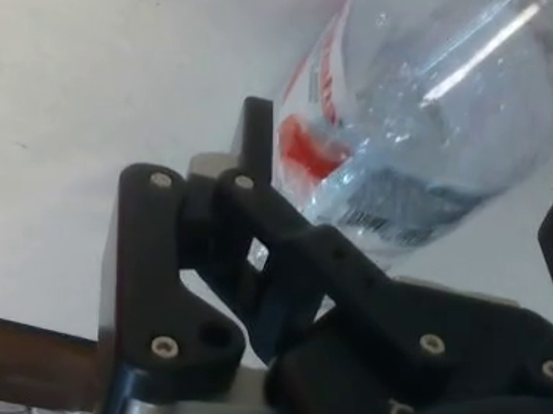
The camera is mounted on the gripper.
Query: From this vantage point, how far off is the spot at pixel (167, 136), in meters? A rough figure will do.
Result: Roughly 0.36 meters.
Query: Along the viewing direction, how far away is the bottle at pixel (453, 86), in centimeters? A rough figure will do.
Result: Roughly 21 centimeters.
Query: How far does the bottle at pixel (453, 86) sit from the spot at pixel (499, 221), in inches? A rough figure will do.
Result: Roughly 8 inches.
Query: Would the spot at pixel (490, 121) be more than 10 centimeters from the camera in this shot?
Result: Yes.
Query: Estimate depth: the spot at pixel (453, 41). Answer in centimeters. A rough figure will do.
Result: Roughly 21 centimeters.
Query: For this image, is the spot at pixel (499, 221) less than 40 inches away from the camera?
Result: Yes.
